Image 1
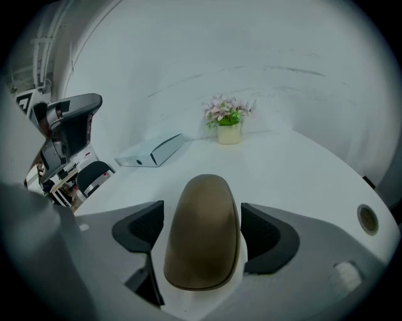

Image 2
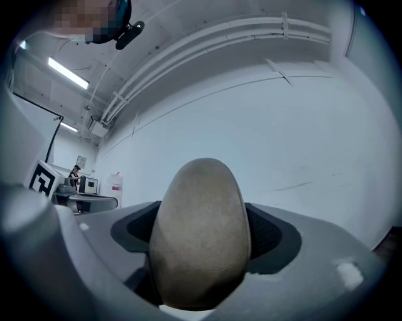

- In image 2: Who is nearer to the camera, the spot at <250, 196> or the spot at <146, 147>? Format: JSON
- {"answer": "spot at <250, 196>"}
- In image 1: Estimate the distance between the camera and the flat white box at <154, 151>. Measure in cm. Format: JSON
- {"answer_cm": 32.2}
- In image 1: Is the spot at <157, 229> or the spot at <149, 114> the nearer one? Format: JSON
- {"answer": "spot at <157, 229>"}
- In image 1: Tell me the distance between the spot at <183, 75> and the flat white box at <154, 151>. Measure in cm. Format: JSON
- {"answer_cm": 37.5}
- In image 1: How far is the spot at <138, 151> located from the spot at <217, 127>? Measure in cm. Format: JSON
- {"answer_cm": 34.6}
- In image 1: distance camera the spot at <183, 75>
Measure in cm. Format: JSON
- {"answer_cm": 35.8}
